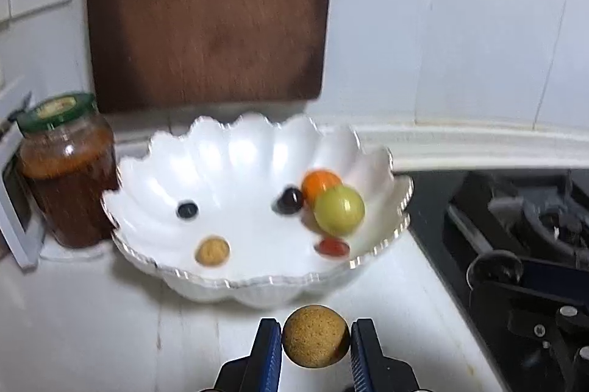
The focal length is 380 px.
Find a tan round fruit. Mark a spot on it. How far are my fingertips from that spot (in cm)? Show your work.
Where the fingertips would meet: pixel (314, 331), depth ≈ 13.1 cm
Tan round fruit: pixel (316, 335), depth ≈ 11.5 cm
Forward = object depth − fingertip depth = 11.5 − 13.1 = -1.6 cm
Right of the fingertips ≈ 0.1 cm
Down from the fingertips ≈ -0.3 cm
Distance = √(forward² + right² + down²) = √((-1.6)² + 0.1² + (-0.3)²) = 1.6 cm
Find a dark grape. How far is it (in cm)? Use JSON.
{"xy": [289, 198], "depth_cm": 37.7}
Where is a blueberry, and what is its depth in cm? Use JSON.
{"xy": [187, 208], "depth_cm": 36.7}
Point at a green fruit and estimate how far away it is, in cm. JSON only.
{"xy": [339, 210], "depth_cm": 34.2}
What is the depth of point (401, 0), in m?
0.39
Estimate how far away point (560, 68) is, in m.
0.50
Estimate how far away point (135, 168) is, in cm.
34.5
